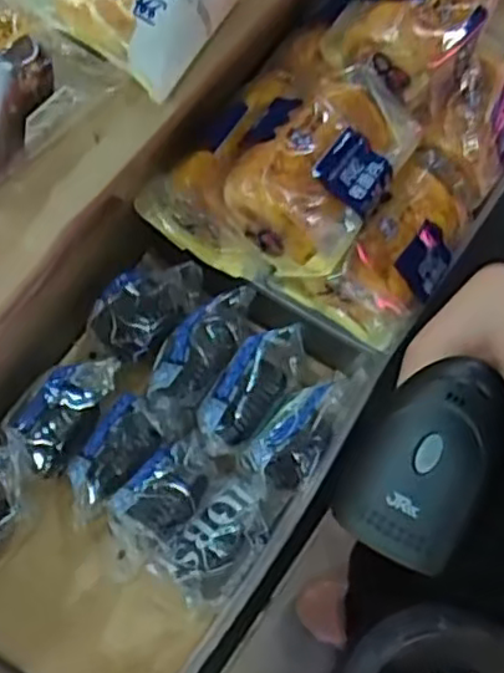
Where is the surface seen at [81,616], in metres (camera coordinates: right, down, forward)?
(-0.112, 0.184, 0.503)

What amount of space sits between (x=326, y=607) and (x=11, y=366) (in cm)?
87.0

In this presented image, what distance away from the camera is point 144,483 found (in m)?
0.488

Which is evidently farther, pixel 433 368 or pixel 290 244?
pixel 290 244

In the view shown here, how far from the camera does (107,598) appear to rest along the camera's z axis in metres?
0.510

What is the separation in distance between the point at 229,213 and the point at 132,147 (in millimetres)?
76

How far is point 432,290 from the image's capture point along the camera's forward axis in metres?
0.525

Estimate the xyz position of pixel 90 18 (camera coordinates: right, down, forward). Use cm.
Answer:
(-9.0, -17.7, 44.6)

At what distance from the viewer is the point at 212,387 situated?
0.503 meters

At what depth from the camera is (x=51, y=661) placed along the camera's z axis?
48.5 centimetres

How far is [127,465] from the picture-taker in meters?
0.493

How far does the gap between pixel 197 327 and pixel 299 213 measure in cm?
9.9

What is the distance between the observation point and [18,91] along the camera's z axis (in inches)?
15.84

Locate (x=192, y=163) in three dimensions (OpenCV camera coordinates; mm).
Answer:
(-38, -111, 509)

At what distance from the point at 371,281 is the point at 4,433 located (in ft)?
0.822

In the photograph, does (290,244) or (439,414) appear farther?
(290,244)

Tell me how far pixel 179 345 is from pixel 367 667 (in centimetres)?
23.8

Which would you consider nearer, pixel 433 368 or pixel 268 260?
pixel 433 368

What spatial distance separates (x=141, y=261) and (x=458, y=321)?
0.891ft

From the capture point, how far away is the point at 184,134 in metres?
0.516

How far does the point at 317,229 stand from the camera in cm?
49.1
